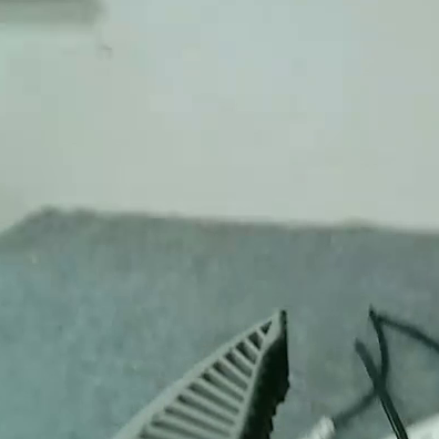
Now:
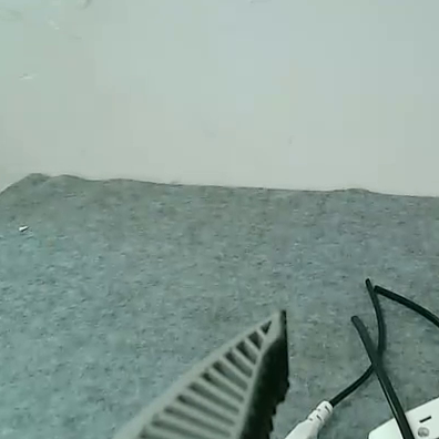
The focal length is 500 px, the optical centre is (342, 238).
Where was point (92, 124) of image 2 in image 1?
[106, 162]
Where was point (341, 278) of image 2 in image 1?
[345, 307]
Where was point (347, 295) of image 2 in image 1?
[350, 323]
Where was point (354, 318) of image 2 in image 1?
[357, 343]
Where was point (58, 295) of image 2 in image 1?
[68, 324]
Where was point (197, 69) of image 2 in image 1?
[208, 109]
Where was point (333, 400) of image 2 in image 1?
[334, 419]
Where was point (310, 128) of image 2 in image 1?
[315, 163]
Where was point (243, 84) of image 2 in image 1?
[251, 123]
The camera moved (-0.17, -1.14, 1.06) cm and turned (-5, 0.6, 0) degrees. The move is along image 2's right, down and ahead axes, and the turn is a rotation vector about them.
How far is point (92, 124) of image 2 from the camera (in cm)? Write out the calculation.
Match in image 1: (106, 162)
Lens distortion: small
Corrected for the turn = (106, 162) rotated by (5, -0.6, 0) degrees = (95, 116)
Disparity in y = 116 - 124 = -8 px, too small to triangulate
Estimated depth ≈ 50.7 cm
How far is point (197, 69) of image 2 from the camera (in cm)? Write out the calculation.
Match in image 1: (208, 109)
Lens distortion: small
Corrected for the turn = (208, 109) rotated by (5, -0.6, 0) degrees = (199, 61)
Disparity in y = 61 - 69 = -8 px, too small to triangulate
Estimated depth ≈ 45.4 cm
